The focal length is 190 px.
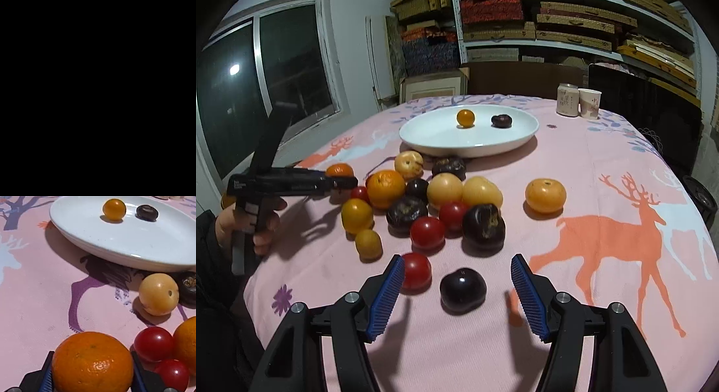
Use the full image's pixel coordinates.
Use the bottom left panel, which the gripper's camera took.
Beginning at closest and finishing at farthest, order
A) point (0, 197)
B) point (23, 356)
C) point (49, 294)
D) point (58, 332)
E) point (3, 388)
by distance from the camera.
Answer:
point (3, 388)
point (23, 356)
point (58, 332)
point (49, 294)
point (0, 197)

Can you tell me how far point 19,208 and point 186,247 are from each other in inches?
12.58

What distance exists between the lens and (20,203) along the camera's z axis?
1.174 feet

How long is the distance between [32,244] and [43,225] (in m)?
0.06

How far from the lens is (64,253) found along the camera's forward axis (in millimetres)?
234

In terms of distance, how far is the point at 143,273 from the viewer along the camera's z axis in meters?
0.22

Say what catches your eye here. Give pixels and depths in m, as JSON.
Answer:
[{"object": "white plate", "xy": [172, 251], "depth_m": 0.265}, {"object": "large orange", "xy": [92, 370], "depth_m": 0.086}, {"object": "dark fruit", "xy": [147, 212], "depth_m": 0.321}]

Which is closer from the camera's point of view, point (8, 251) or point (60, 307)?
point (60, 307)

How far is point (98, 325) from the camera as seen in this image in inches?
6.48

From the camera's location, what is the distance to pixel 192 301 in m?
0.19

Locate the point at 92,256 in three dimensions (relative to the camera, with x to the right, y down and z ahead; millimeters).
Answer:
(-7, -47, 237)

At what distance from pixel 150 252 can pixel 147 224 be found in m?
0.10

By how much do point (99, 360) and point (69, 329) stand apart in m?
0.07

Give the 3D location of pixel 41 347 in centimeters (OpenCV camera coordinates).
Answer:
(-4.4, 4.2, 14.2)

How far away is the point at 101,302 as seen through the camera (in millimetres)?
183

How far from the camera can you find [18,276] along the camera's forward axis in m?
0.20

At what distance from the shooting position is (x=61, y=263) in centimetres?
22.0

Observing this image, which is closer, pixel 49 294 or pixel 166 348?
pixel 166 348
